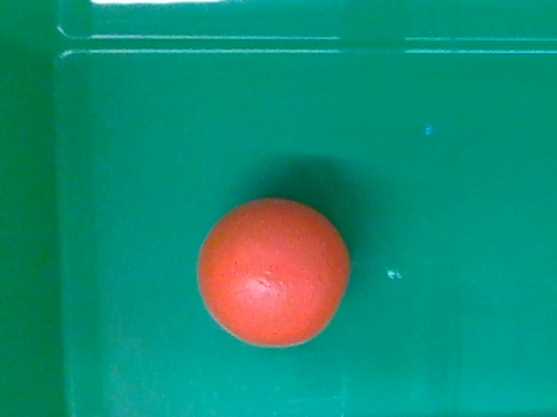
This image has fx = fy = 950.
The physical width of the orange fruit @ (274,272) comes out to 7.0cm.
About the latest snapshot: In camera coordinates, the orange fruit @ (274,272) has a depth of 43.8cm.
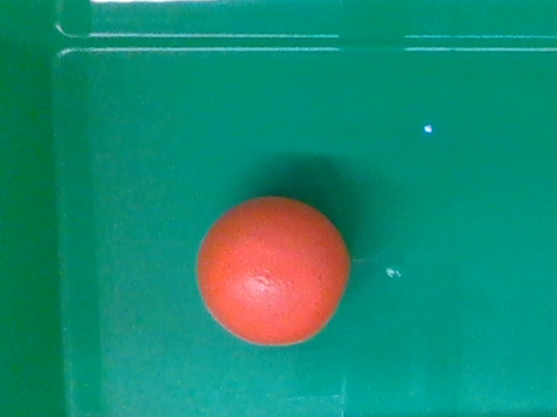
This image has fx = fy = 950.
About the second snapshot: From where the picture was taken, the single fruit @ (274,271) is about 43.7cm away.
